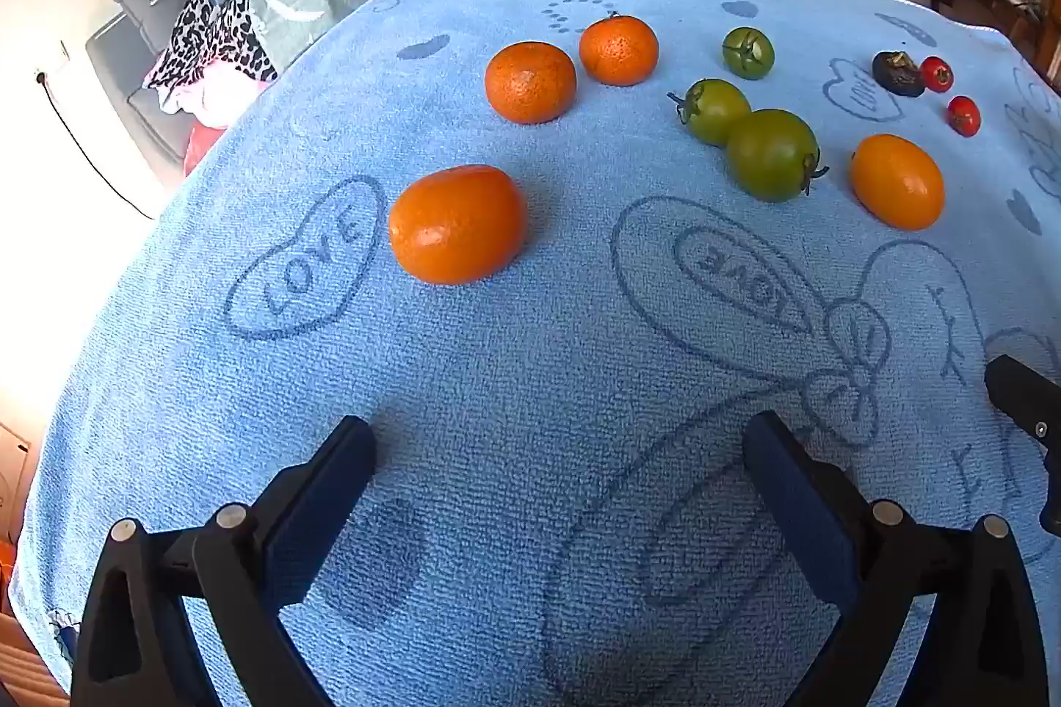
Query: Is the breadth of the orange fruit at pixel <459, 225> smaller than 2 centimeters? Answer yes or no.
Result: No
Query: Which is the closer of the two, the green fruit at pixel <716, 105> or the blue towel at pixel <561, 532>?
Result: blue towel
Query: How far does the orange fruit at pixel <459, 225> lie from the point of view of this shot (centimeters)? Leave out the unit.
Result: 11.9
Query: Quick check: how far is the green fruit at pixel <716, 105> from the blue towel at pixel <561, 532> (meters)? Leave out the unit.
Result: 0.155
